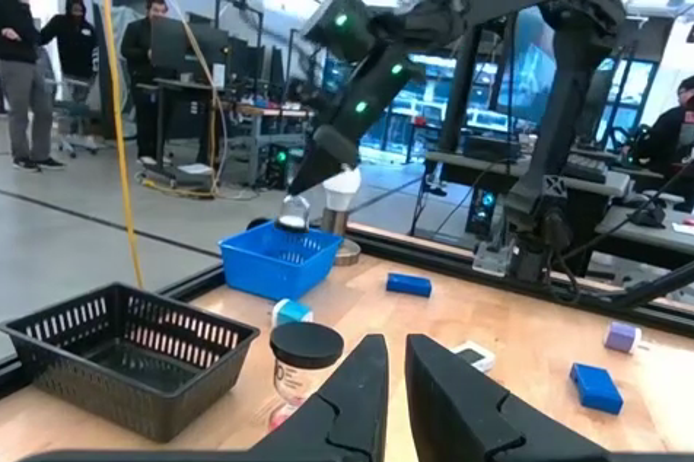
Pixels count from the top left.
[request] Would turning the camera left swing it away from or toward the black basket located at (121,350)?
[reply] toward
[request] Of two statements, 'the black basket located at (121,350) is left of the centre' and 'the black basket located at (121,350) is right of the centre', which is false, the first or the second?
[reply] the second
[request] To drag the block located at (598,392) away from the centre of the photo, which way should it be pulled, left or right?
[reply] right
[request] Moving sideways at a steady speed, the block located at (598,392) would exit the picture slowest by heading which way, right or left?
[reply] left
